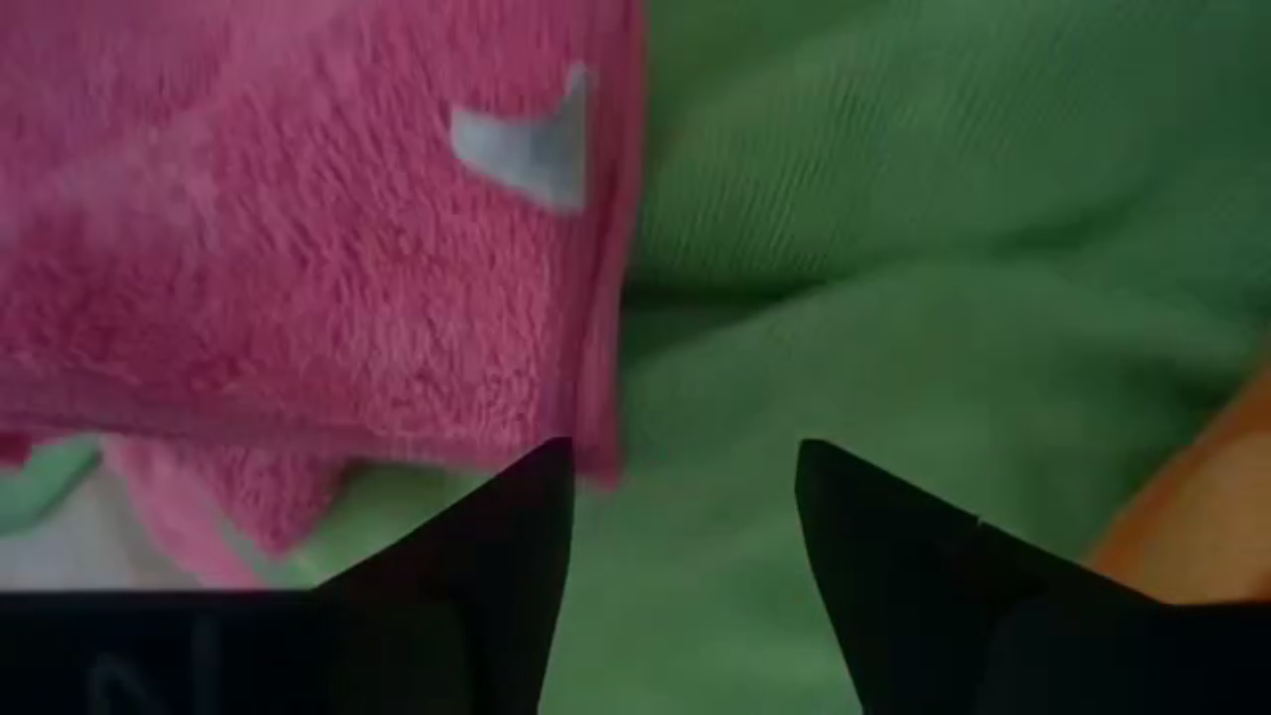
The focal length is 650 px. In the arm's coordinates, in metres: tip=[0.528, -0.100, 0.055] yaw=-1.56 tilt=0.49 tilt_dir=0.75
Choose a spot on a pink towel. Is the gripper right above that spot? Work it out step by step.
Pink towel: at (298, 219)
Spot straight below the gripper: (727, 457)
Error right in the picture ≈ -0.089 m
Error up in the picture ≈ 0.051 m
Picture right, in the arm's axes = (cos(yaw), sin(yaw)) = (cos(-1.56), sin(-1.56)) = (0.011, -1.000)
Picture up, in the arm's axes = (-sin(yaw), cos(yaw)) = (1.000, 0.011)
Move = error right · picture right + error up · picture up = -0.089 · (0.011, -1.000) + 0.051 · (1.000, 0.011) = (0.050, 0.090) m
New position = tip + move = (0.528, -0.100) + (0.050, 0.090) = (0.578, -0.010) m
Distance to move = √(0.050² + 0.090²) = 0.103 m
Lined up (within 0.02 m)? 0.103 ≥ 0.02, so no
